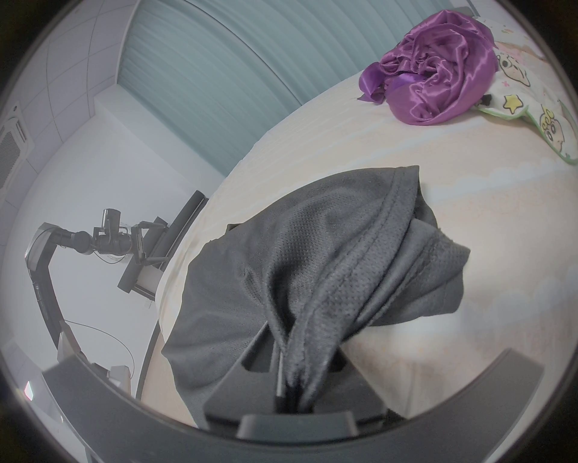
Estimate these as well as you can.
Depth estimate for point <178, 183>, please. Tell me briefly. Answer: Depth: 1.87 m.
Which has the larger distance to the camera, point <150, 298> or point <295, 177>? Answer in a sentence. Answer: I think point <150, 298>.
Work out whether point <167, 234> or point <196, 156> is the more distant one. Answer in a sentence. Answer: It would be point <196, 156>.
